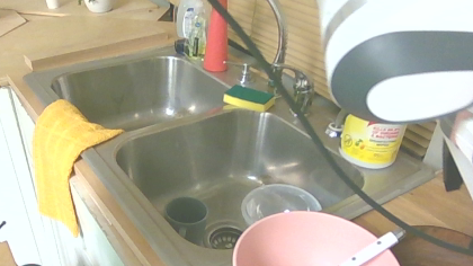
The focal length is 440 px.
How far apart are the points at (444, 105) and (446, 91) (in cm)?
1.3
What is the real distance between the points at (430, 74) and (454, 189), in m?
0.301
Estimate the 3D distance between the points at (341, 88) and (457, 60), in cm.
7.3
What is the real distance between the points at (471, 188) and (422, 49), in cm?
20.5
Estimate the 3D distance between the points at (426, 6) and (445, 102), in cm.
6.6
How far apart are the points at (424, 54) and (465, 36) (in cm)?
2.5
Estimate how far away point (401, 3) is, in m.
0.285
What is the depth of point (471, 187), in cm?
41.7
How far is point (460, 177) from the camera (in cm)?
50.8
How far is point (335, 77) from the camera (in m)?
0.318
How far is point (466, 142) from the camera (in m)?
0.355
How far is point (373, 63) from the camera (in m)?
0.292
